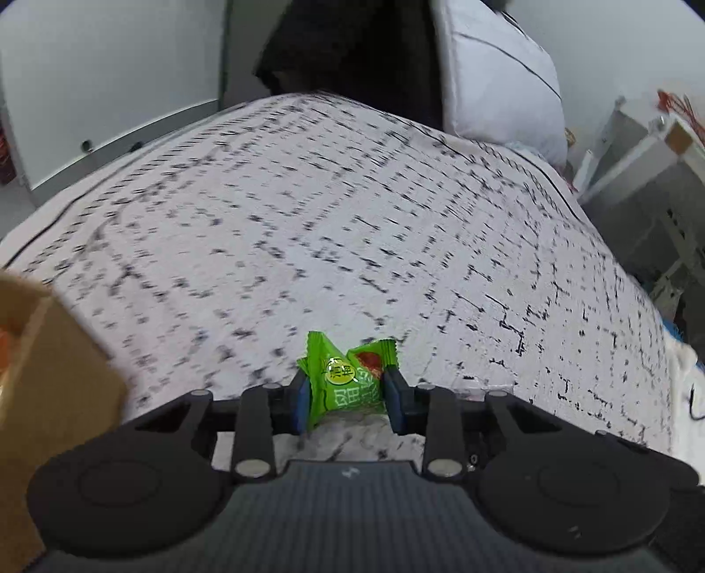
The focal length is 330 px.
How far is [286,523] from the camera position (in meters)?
0.045

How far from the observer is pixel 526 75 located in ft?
1.272

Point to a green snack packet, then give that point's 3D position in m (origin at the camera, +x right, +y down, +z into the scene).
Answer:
(348, 375), at (0.000, 0.037, 0.144)

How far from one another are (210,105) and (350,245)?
1391mm

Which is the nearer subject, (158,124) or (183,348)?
(183,348)

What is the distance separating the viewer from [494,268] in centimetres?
27.4

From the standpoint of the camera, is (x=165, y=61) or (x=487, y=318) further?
(x=165, y=61)

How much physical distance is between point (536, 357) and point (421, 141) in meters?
0.280

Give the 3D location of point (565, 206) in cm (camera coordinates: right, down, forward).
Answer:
(29.5, -12.0, 36.5)

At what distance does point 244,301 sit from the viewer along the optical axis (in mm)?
209

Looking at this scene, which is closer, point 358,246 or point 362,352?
point 362,352

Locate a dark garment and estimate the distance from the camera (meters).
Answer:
(353, 57), 0.370 meters

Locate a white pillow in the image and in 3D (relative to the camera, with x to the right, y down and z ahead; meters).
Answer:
[498, 79], at (0.214, -0.306, 0.360)

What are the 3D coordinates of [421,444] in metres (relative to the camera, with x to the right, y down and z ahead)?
(0.042, 0.087, 0.172)

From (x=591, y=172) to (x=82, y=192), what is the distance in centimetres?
94.6

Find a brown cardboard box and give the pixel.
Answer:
(44,375)

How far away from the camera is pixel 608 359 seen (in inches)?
9.08

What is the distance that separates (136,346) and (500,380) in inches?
9.63

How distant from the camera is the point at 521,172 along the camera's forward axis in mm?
350

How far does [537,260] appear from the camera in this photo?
0.965ft

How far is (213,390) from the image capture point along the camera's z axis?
0.172m
